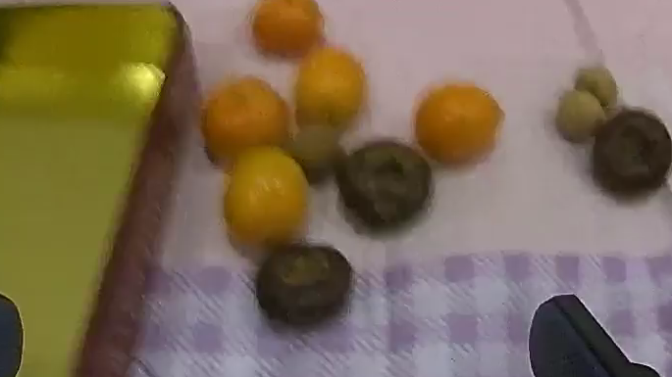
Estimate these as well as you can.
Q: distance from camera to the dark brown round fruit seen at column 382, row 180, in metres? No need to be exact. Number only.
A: 0.24
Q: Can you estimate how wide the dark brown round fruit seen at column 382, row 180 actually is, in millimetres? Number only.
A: 39
